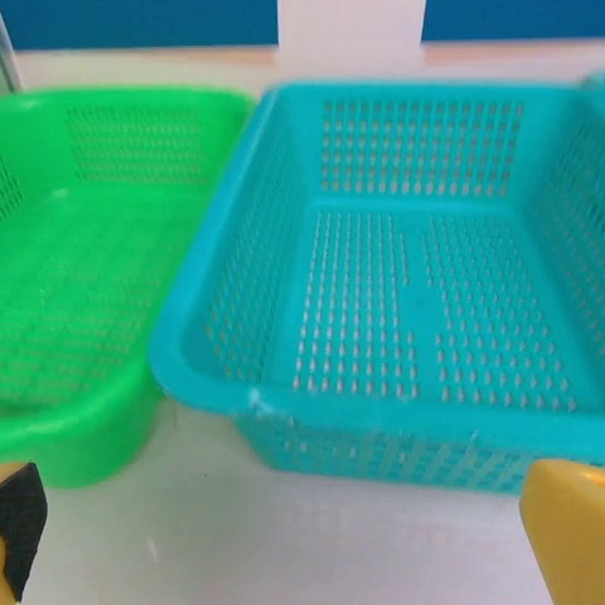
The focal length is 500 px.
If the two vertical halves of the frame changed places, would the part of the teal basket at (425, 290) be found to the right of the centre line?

No

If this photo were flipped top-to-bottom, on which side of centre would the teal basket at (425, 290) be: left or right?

Right

